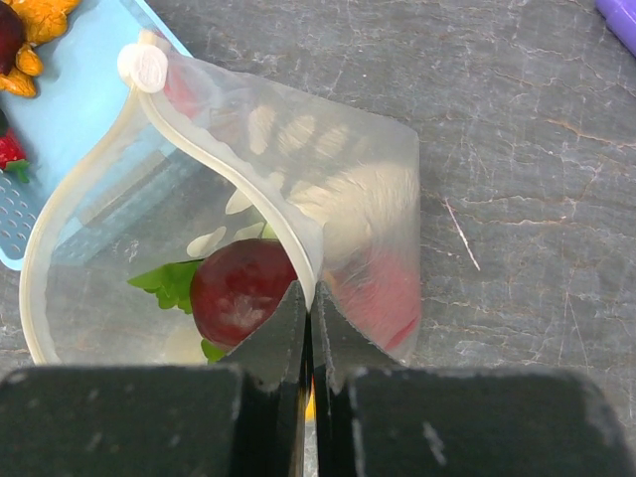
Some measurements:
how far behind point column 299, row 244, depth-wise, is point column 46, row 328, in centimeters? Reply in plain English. 7.7 centimetres.
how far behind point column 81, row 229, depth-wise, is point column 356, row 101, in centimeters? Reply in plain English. 19.2 centimetres.
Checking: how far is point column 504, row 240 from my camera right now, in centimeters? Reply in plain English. Somewhere near 37.3 centimetres.
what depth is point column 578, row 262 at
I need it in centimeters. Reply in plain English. It's 36.5 centimetres away.
